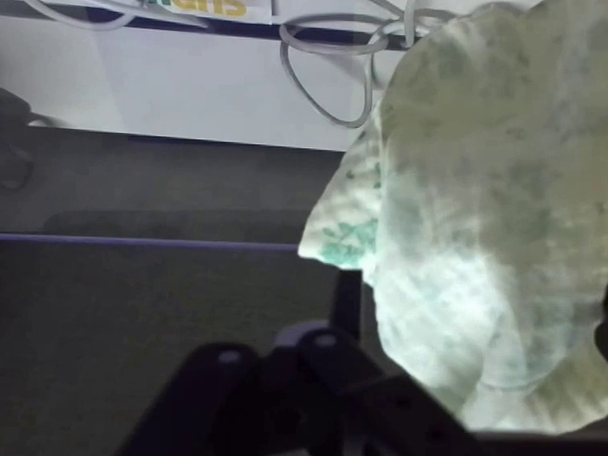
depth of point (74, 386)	592 mm
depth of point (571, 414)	164 mm
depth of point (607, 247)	145 mm
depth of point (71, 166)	748 mm
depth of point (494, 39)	185 mm
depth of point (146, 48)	654 mm
